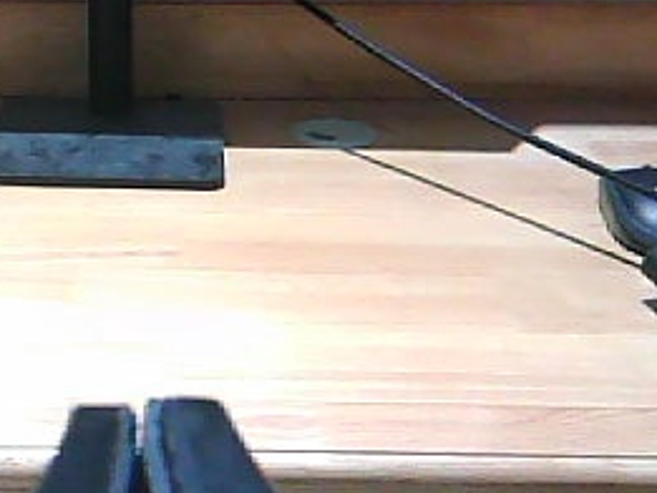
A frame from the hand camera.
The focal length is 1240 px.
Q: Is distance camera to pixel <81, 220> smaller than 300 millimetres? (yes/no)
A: no
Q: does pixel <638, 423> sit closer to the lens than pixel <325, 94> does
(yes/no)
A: yes
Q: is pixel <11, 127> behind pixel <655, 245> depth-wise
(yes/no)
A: yes
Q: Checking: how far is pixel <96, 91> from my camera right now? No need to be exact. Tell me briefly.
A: Close to 961 millimetres.
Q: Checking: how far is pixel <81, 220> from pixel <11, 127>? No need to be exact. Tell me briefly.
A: Close to 172 millimetres.
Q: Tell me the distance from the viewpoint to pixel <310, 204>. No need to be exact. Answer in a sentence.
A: That's 838 millimetres.
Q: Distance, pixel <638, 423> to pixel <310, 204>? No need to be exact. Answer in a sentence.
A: My estimate is 286 millimetres.
